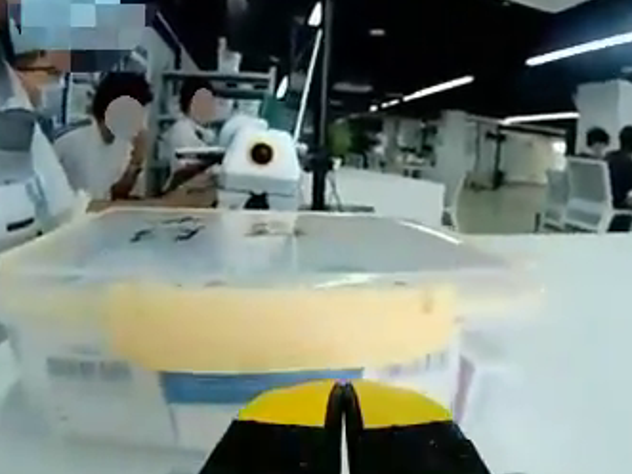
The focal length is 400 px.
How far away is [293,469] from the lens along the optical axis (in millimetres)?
74

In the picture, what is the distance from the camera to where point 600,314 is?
0.327 m

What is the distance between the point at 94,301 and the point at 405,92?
501.5cm

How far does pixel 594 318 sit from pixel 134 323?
38.4 centimetres

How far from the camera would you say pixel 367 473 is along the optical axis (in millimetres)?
72

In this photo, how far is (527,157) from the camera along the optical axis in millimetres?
4521

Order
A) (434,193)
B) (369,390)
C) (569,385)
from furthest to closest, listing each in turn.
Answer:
(434,193) > (569,385) > (369,390)

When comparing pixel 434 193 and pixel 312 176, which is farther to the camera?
pixel 434 193

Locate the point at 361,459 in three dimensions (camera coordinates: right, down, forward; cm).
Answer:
(0.9, 4.7, 7.6)

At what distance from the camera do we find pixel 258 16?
1123mm

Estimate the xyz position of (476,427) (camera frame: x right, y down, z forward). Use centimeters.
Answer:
(8.3, 10.3, 18.7)

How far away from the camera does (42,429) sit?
154 millimetres

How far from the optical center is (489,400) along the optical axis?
0.211 meters

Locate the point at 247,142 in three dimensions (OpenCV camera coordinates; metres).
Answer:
(-0.068, -0.093, 0.389)

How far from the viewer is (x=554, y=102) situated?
4.478m

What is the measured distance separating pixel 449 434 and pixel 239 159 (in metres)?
0.349

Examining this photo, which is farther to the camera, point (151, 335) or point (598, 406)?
point (598, 406)

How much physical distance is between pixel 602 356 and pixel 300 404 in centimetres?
26.9

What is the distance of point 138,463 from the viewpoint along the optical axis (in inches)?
5.89

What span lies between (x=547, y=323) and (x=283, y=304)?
0.287 meters

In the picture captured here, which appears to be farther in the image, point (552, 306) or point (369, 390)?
point (552, 306)

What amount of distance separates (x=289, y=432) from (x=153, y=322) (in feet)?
0.232

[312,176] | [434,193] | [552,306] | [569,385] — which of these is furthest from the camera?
[434,193]
